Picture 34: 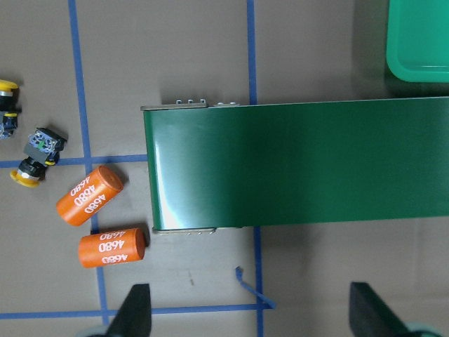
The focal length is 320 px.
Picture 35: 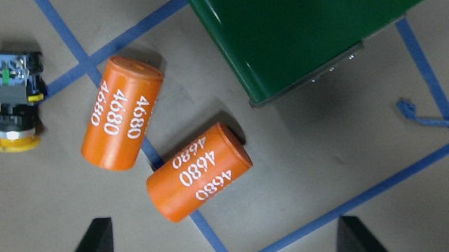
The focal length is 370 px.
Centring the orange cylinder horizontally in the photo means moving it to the right.
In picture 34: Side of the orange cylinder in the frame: left.
